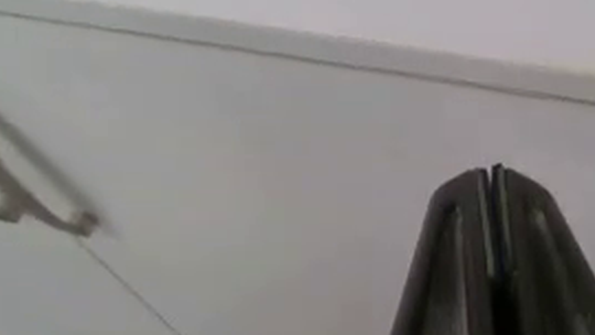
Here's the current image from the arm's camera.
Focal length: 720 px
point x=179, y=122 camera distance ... 29.2 centimetres.
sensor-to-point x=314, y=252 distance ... 36.6 centimetres.
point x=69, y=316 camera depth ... 63.2 centimetres.
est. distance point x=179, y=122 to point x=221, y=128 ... 1.7 centimetres.
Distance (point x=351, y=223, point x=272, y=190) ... 3.8 centimetres.
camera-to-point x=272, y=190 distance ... 32.0 centimetres.
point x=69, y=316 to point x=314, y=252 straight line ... 33.8 centimetres.
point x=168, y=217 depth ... 37.9 centimetres.
